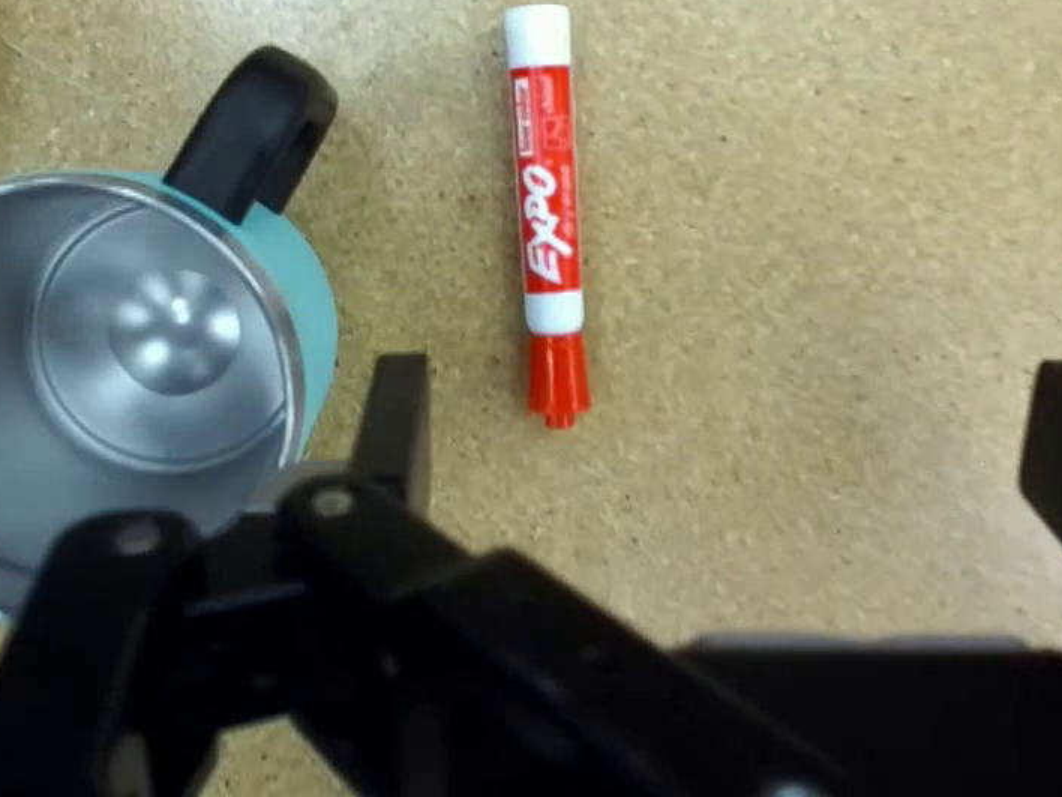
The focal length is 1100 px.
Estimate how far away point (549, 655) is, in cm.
8.6
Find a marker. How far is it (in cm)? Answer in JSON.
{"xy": [548, 182], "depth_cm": 31.0}
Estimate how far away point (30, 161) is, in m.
0.312
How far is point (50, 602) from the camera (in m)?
0.098
